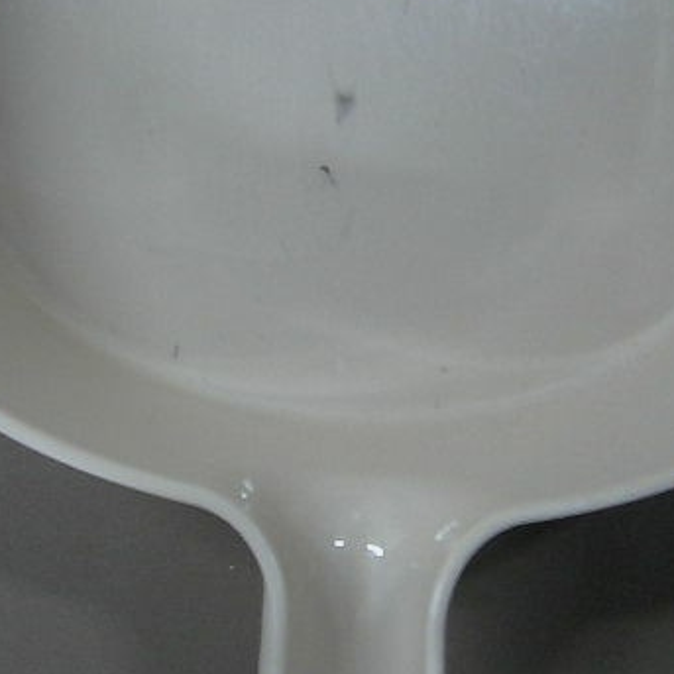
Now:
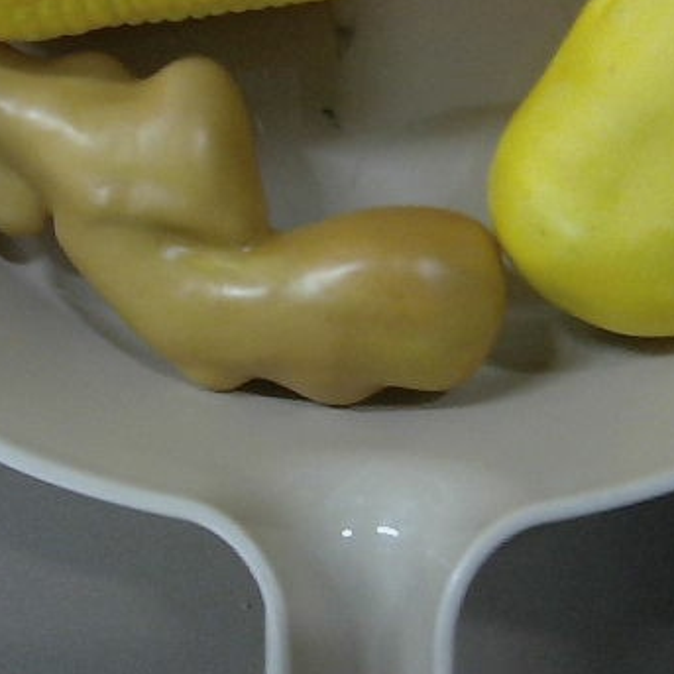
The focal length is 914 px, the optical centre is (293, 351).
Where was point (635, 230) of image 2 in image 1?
out of view
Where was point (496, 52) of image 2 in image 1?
out of view
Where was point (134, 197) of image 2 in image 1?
out of view
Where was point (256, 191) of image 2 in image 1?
out of view
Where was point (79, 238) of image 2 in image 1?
out of view
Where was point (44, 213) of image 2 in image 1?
out of view
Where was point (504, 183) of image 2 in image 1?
out of view
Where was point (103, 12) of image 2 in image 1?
out of view
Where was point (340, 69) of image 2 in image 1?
out of view
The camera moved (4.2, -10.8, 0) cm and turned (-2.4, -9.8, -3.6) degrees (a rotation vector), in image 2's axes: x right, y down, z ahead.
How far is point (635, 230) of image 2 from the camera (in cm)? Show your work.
Same point in image 1: out of view, so can't triangulate
Estimated depth ≈ 15.3 cm
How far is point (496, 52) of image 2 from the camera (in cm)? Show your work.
Same point in image 1: out of view, so can't triangulate
Estimated depth ≈ 19.5 cm
